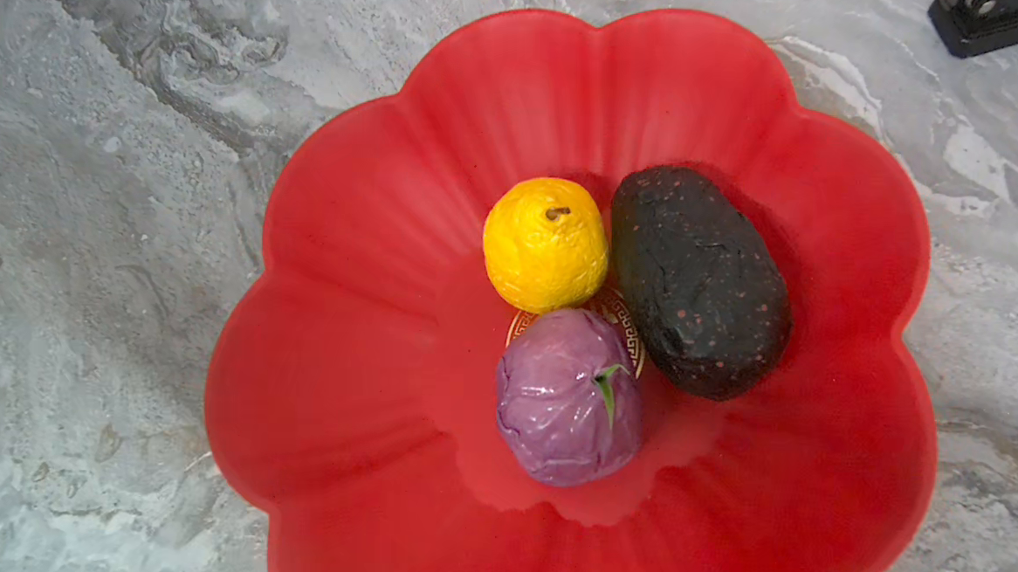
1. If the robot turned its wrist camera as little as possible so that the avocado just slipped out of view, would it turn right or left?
Left.
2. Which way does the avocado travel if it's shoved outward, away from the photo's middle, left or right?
Right.
